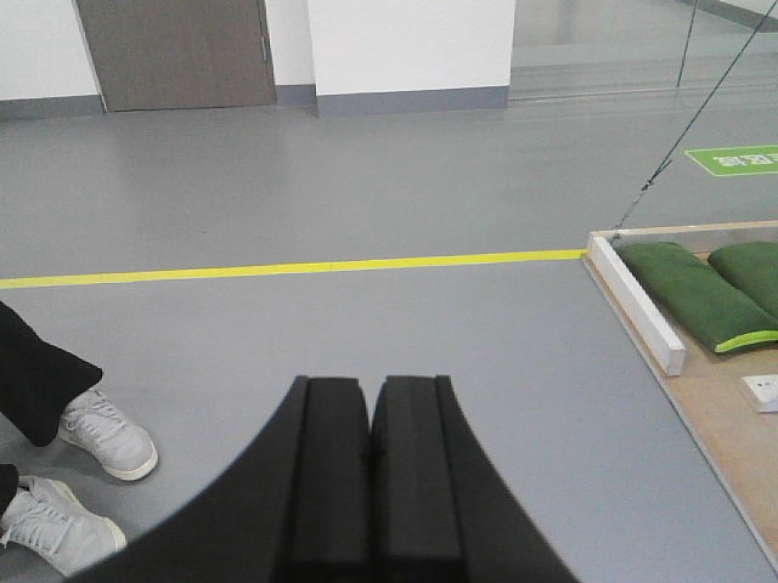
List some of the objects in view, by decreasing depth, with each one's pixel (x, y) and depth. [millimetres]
- brown door: [146, 54]; 3071 mm
- green cushion: [751, 267]; 1514 mm
- green cushion: [719, 315]; 1355 mm
- wooden platform: [706, 389]; 1273 mm
- white power strip: [762, 390]; 1216 mm
- white sneaker: [90, 423]; 1190 mm
- white sneaker: [44, 516]; 999 mm

